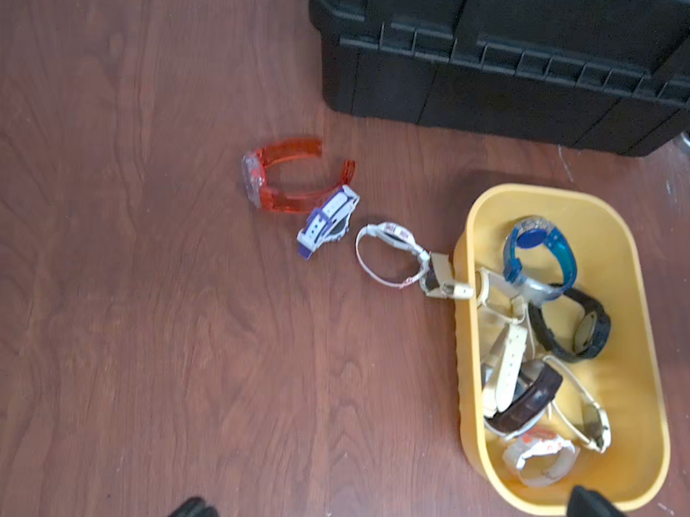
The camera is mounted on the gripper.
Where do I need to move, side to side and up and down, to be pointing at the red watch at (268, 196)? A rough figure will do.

Left 111 mm, up 10 mm.

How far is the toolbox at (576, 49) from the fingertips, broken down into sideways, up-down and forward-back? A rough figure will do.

Right 150 mm, up 116 mm, forward 300 mm.

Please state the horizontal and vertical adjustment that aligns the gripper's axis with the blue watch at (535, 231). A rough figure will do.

Right 136 mm, down 30 mm.

